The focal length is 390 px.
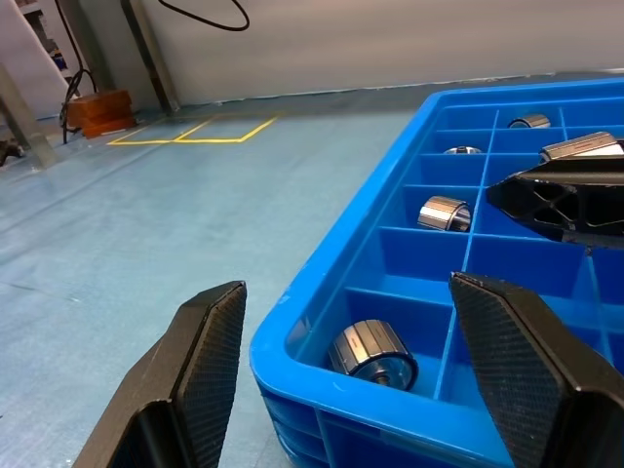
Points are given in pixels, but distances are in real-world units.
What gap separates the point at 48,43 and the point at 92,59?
0.14 metres

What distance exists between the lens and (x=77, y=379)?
0.719 ft

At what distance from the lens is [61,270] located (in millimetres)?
334

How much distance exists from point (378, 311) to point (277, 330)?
2.22 inches

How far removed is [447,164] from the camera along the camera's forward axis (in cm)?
28.8

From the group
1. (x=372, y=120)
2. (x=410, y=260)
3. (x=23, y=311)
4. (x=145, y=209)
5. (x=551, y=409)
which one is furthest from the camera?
(x=372, y=120)

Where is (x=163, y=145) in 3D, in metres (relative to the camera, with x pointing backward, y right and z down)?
(-0.630, -0.246, -0.153)

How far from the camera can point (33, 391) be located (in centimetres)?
21.8

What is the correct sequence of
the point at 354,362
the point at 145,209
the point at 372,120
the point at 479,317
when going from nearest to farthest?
the point at 479,317 → the point at 354,362 → the point at 145,209 → the point at 372,120

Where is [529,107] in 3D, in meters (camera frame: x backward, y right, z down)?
(-0.333, 0.189, -0.115)

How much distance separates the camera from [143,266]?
315 millimetres

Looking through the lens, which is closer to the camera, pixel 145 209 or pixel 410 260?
pixel 410 260

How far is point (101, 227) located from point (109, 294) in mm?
138

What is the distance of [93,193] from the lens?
1.619ft

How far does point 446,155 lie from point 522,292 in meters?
0.22

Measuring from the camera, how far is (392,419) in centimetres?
10.3

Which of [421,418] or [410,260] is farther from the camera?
[410,260]

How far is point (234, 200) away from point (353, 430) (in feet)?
1.02

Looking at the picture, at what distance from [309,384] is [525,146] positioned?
0.28 meters

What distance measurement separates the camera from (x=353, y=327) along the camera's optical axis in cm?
16.2

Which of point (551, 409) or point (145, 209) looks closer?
point (551, 409)

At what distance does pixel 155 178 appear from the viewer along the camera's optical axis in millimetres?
499

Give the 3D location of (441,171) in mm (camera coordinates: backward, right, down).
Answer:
(-292, 97, -51)
